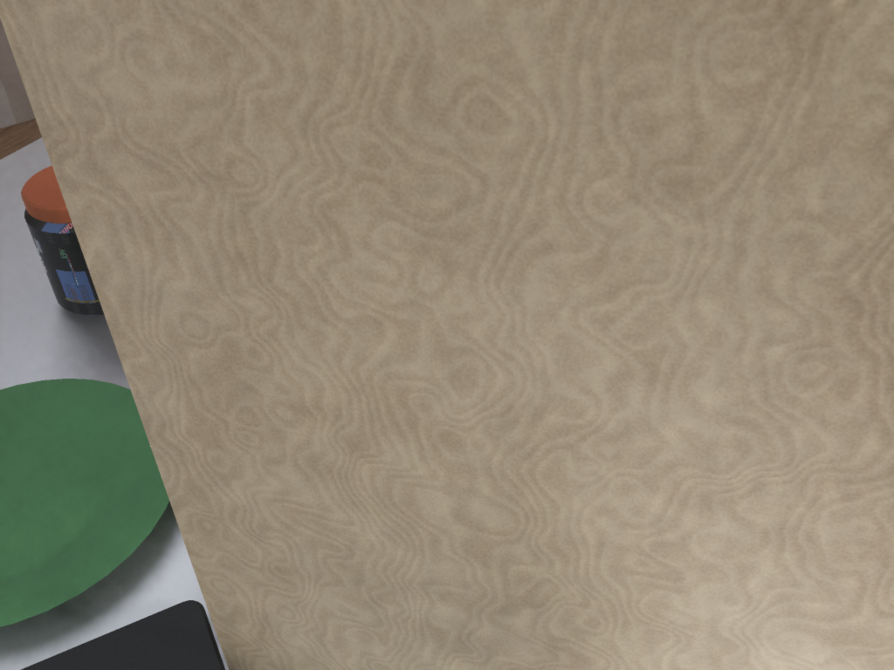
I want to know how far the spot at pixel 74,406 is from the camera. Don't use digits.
Sixty centimetres.
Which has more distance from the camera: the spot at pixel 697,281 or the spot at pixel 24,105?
The spot at pixel 24,105.
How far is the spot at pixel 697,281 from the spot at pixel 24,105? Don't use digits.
Three hundred twenty-three centimetres.
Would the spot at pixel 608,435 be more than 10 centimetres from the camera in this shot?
Yes.
